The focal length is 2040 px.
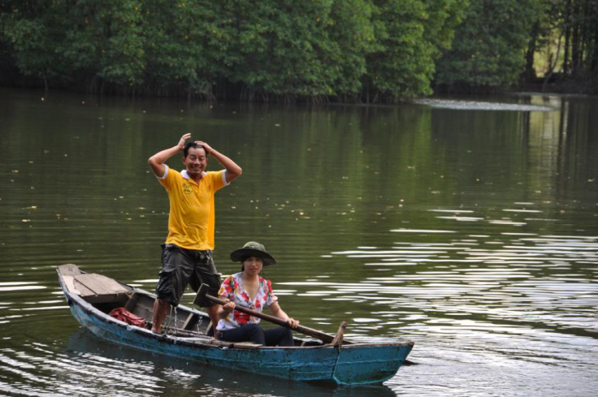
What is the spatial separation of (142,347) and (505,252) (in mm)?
10094

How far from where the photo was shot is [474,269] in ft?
83.1

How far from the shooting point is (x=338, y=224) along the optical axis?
31391mm

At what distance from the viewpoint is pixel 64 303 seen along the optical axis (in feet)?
70.0

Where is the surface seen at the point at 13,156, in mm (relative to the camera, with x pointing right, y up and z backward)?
(-6280, 929, -44809)

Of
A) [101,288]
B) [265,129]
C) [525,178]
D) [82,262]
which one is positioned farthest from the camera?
[265,129]

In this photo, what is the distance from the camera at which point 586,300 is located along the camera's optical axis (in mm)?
22377

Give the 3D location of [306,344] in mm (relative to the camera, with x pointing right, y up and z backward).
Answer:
(66, -1243, -17329)

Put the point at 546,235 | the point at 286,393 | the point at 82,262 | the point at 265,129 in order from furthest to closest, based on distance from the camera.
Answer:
the point at 265,129 > the point at 546,235 > the point at 82,262 > the point at 286,393

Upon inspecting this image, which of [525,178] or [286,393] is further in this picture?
[525,178]

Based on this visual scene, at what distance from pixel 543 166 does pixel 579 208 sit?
1479 cm

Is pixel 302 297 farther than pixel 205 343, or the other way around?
pixel 302 297

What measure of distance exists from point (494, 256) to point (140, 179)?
44.9 feet

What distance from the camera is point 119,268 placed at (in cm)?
2439

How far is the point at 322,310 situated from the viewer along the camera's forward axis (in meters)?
21.1

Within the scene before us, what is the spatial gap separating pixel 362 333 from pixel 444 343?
1.03 m

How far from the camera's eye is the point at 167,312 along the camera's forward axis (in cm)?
2002

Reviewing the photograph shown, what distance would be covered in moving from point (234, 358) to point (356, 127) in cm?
5638

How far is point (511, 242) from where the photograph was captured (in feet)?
95.7

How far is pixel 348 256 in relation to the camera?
2659 centimetres

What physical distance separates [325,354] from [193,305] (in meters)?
5.54

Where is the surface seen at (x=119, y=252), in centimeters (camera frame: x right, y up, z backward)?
(-230, -68, -2600)

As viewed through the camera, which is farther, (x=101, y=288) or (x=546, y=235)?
(x=546, y=235)
